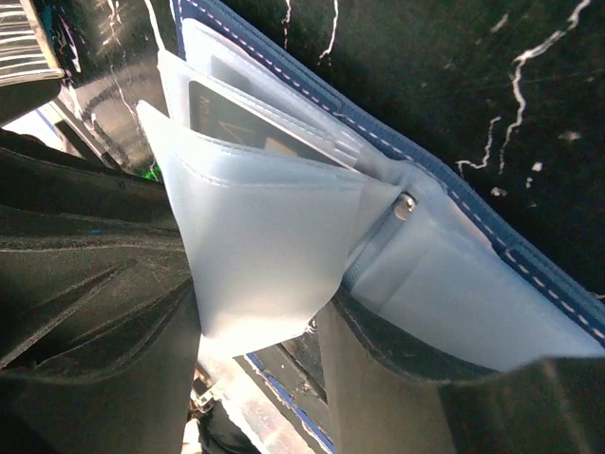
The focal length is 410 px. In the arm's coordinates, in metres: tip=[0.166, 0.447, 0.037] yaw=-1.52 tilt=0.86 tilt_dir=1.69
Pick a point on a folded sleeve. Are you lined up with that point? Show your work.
Folded sleeve: pixel (269, 245)
Spot straight below the gripper: (297, 252)
Offset right in the picture ~ 0.014 m, after correcting for the viewing angle (in raw pixels, the point is left of the landing spot)
Offset up in the picture ~ 0.046 m
Picture right, in the arm's axes = (cos(yaw), sin(yaw)) = (cos(-1.52), sin(-1.52)) = (0.051, -0.999)
Picture up, in the arm's axes = (-sin(yaw), cos(yaw)) = (0.999, 0.051)
Move = offset right * picture right + offset up * picture up = 0.014 * (0.051, -0.999) + 0.046 * (0.999, 0.051) = (0.047, -0.012) m
Goal = tip + move = (0.166, 0.447) + (0.047, -0.012) = (0.213, 0.435) m
Distance to move = sqrt(0.047**2 + (-0.012)**2) = 0.049 m
Lined up (within 0.02 m)? 0.049 >= 0.02, so no
